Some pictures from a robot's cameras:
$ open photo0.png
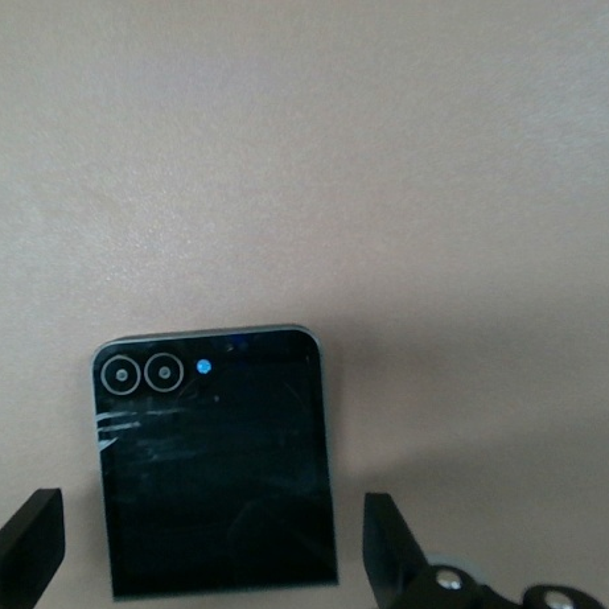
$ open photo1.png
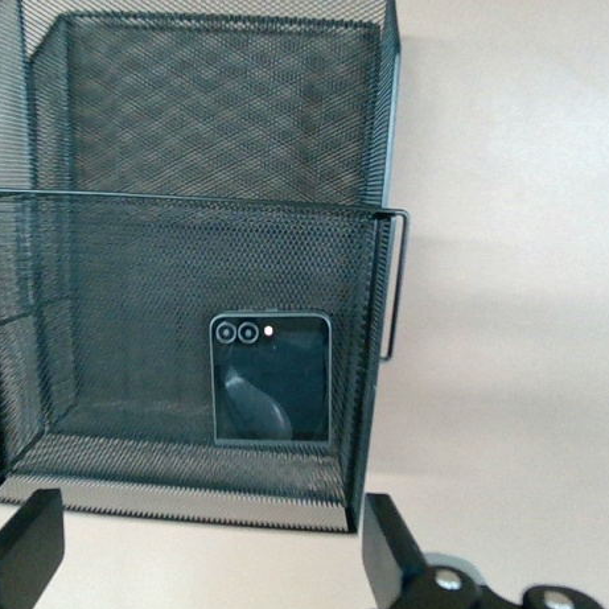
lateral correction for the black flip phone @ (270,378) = right by 2.3 cm
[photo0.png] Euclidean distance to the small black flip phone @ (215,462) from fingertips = 1.6 cm
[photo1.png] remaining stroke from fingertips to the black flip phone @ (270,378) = 14.3 cm
